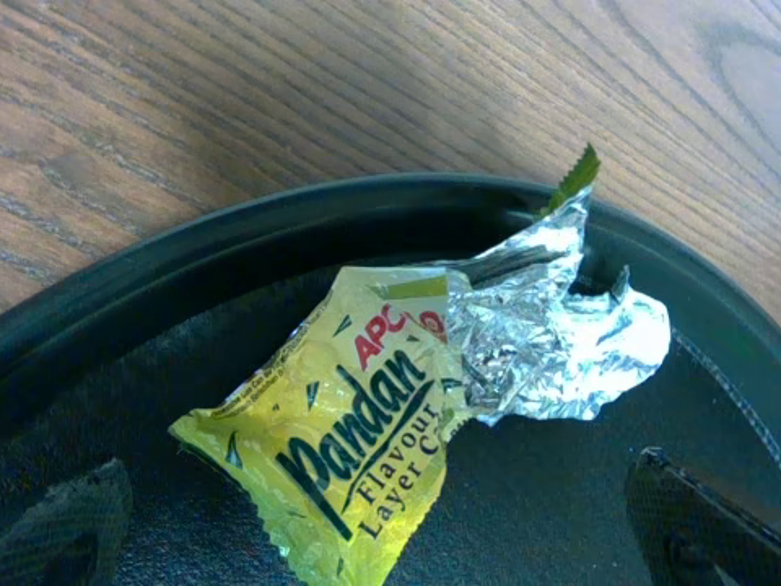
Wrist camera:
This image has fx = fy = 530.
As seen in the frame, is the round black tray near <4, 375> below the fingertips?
No

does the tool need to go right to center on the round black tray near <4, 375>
No

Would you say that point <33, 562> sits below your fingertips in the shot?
Yes

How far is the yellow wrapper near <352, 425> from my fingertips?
0.4 inches

